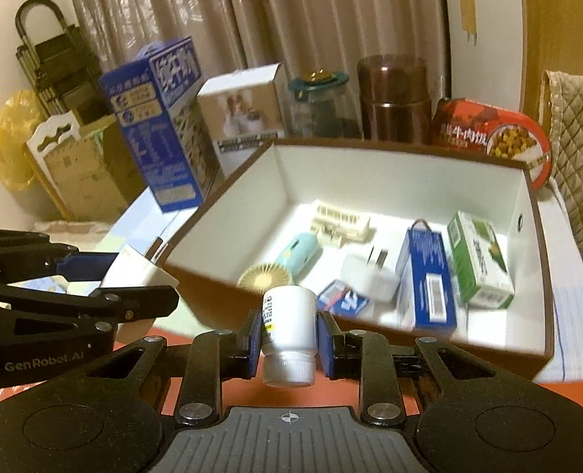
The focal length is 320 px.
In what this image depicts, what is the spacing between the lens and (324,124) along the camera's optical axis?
494 millimetres

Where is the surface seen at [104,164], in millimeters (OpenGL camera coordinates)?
(-687, 268, -1024)

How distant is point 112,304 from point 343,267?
26.1 centimetres

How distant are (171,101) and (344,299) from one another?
390 millimetres

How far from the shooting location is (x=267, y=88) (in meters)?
0.464

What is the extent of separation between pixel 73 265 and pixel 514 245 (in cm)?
42.2

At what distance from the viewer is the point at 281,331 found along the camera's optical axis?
12.7cm

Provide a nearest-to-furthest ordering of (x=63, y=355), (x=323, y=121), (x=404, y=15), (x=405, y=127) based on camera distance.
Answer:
(x=63, y=355)
(x=405, y=127)
(x=323, y=121)
(x=404, y=15)

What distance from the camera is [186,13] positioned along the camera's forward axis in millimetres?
1203

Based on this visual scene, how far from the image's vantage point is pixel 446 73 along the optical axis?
109.9 cm

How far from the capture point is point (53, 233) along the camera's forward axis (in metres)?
1.196

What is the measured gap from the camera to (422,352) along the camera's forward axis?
80 millimetres

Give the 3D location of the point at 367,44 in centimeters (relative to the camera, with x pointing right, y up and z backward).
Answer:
(31.5, 79.5, -113.4)

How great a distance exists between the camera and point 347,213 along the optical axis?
0.421 metres

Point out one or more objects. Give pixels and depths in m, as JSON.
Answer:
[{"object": "charger", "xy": [135, 270], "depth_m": 0.167}, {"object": "handheld fan", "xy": [299, 254], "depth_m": 0.384}, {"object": "small white pill bottle", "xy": [289, 331], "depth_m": 0.127}, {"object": "blue carton", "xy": [427, 280], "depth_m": 0.270}, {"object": "green carton", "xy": [479, 262], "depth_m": 0.294}]

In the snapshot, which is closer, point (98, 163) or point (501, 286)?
point (501, 286)

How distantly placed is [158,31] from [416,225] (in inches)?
62.65

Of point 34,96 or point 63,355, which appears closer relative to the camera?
point 63,355
